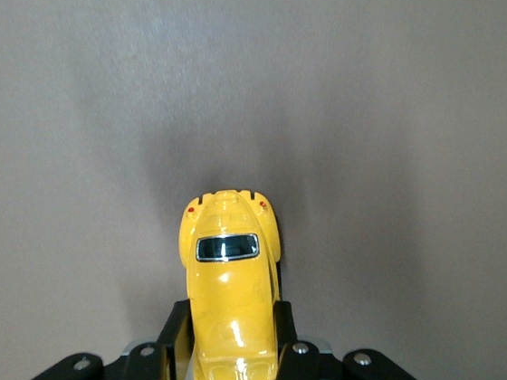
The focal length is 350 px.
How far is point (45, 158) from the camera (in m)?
0.169
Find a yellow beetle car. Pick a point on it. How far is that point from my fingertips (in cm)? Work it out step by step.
Where the fingertips would meet: pixel (233, 318), depth ≈ 16.4 cm
Yellow beetle car: pixel (229, 242), depth ≈ 14.7 cm
Ahead = object depth - fingertip depth = 14.7 - 16.4 = -1.7 cm
Right of the fingertips ≈ -0.1 cm
Down from the fingertips ≈ -3.8 cm
Distance = √(ahead² + right² + down²) = √((-1.7)² + (-0.1)² + (-3.8)²) = 4.2 cm
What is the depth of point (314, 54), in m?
0.167
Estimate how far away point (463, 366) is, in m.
0.195
